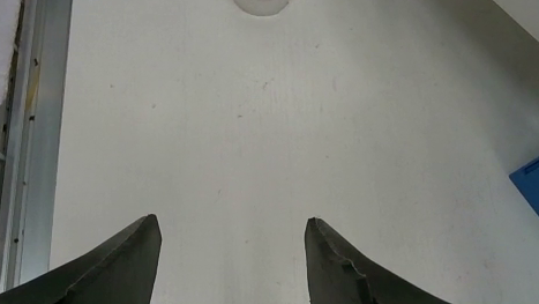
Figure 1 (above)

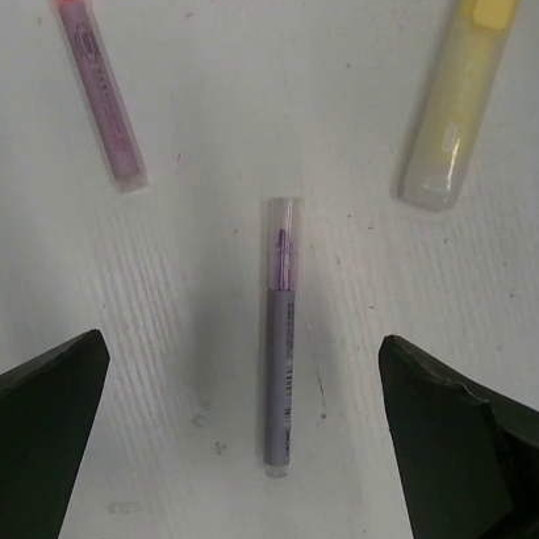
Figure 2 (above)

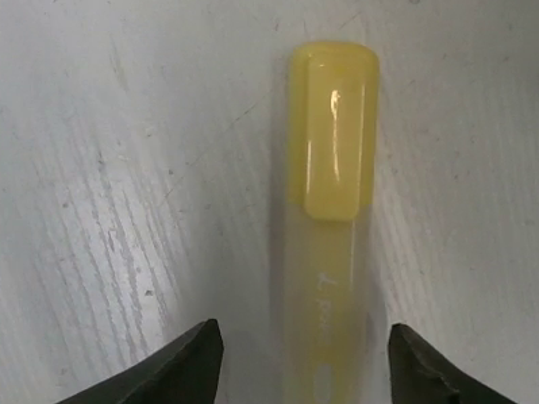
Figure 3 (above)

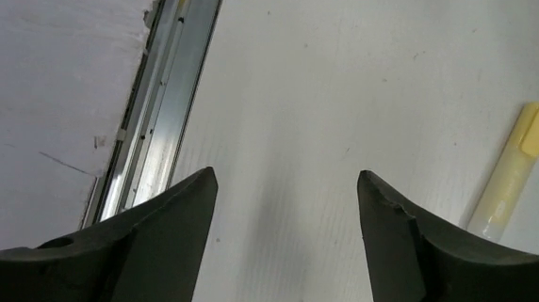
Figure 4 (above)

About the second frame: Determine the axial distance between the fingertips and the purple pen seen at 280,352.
Close to 3.7 cm.
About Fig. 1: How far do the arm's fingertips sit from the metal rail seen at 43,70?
Looks like 28.7 cm.
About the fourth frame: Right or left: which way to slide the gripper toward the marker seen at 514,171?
Going by the photo, right.
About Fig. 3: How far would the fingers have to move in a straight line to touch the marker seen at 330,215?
About 3.6 cm.
